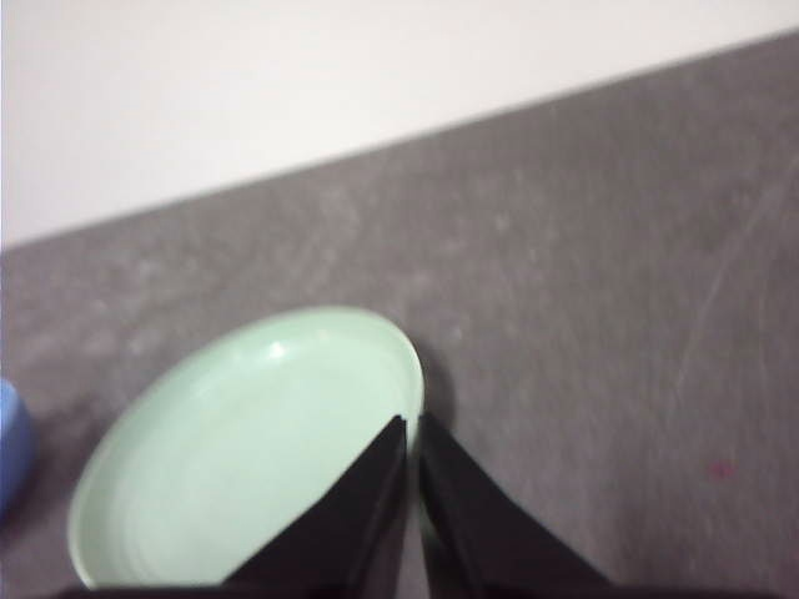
How much reach is still needed along the approach axis to get level with the plate @ [237, 451]? (in centimetres) Approx. 17.2 centimeters.
How much reach is still needed along the approach axis to get level with the bowl @ [10, 443]? (in centimetres) Approx. 17.8 centimeters.
how much to nudge the hand left or right for the plate @ [237, 451]
(in centimetres) Around 10.1 centimeters to the left.
In the camera's picture, would you move the gripper up or down to point at the bowl @ [10, 443]? Go down to aim at the bowl @ [10, 443].
Is the bowl @ [10, 443] positioned to the left or right of the gripper in this frame? Confirmed: left.
